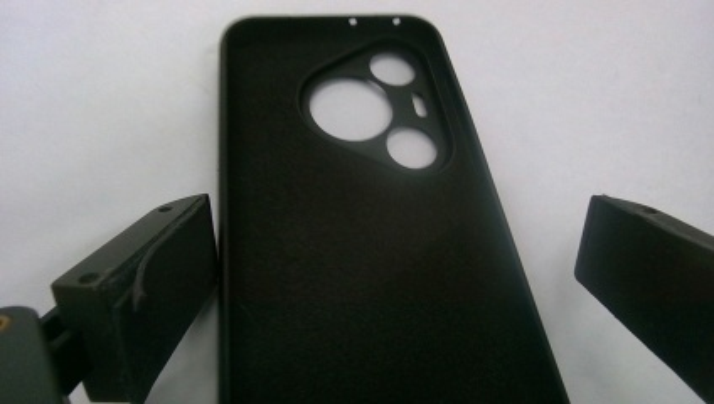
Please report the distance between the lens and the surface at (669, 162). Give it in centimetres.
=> About 13.8 cm
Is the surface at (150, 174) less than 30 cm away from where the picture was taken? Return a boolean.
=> True
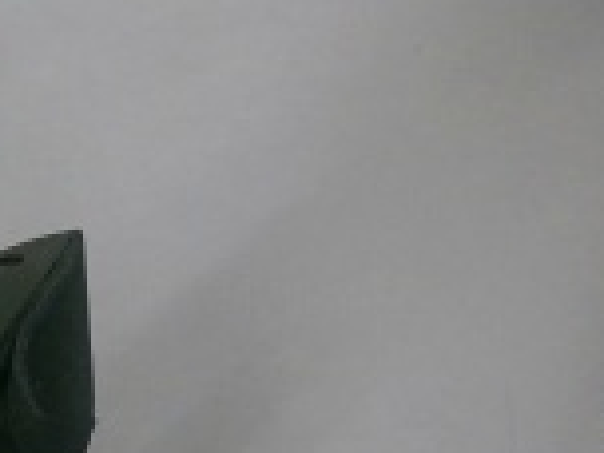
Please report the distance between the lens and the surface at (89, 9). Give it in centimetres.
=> About 19.8 cm
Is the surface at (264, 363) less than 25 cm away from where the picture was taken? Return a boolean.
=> True
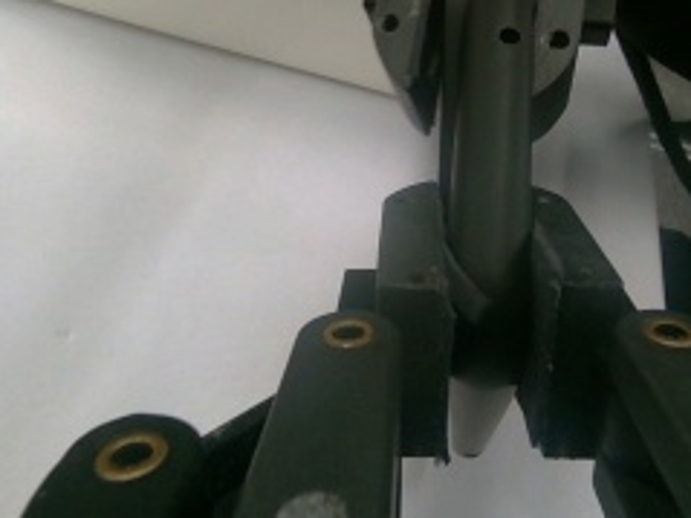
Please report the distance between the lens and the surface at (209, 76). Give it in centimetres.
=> About 32.2 cm
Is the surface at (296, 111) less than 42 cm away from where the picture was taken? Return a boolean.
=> True
